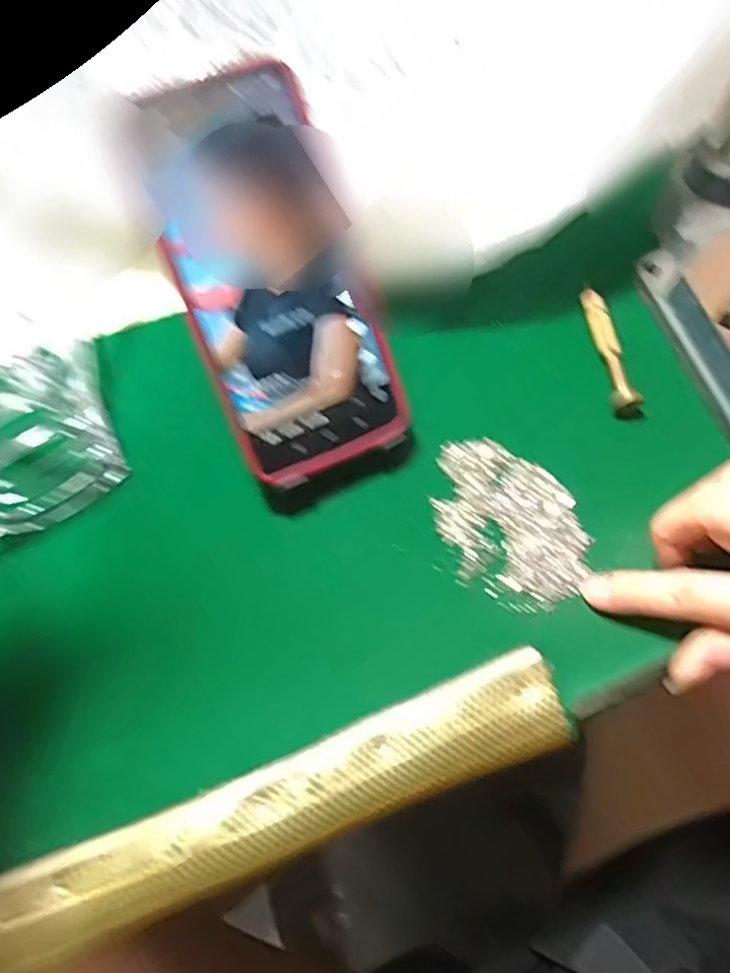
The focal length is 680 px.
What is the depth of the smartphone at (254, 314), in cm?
29.8
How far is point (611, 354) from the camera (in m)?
0.351
